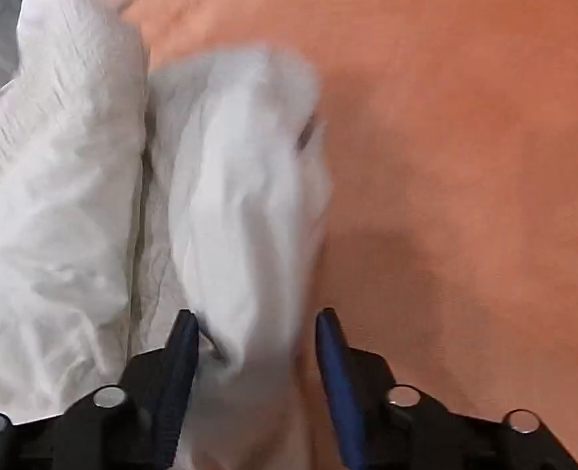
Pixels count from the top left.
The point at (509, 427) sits 6.7 centimetres from the camera.
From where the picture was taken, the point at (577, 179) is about 13.9 centimetres away.
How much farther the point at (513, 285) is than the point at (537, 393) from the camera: 2.3 centimetres.
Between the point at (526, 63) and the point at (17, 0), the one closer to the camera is the point at (526, 63).
